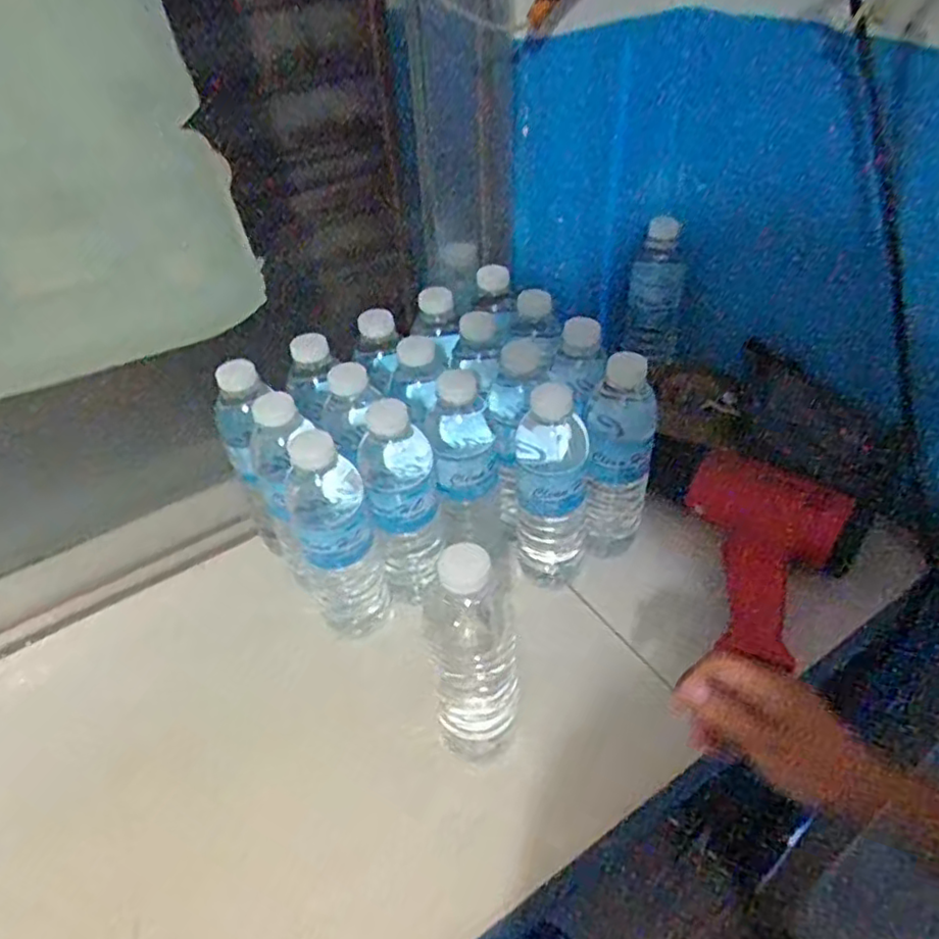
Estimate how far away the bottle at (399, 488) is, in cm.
58.2
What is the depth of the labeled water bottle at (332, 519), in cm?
56.7
